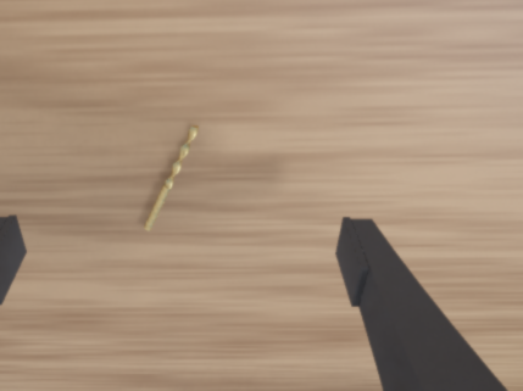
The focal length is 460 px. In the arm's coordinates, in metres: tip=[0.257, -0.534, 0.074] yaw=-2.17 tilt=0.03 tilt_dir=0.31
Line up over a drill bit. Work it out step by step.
Drill bit: at (170, 179)
Going straight down, the gripper lands at: (189, 163)
Gap right in the picture ≈ -0.008 m
Gap up in the picture ≈ -0.006 m
Picture right, in the arm's axes = (cos(yaw), sin(yaw)) = (cos(-2.17), sin(-2.17)) = (-0.564, -0.826)
Picture up, in the arm's axes = (-sin(yaw), cos(yaw)) = (0.826, -0.564)
Move = gap right × picture right + gap up × picture up = -0.008 × (-0.564, -0.826) + (-0.006) × (0.826, -0.564) = (0.000, 0.010) m
Target = tip + move = (0.257, -0.534) + (0.000, 0.010) = (0.257, -0.524) m
Distance to move = √(0.000² + 0.010²) = 0.010 m
Lined up before moving (within 0.02 m)? 0.010 < 0.02, so yes
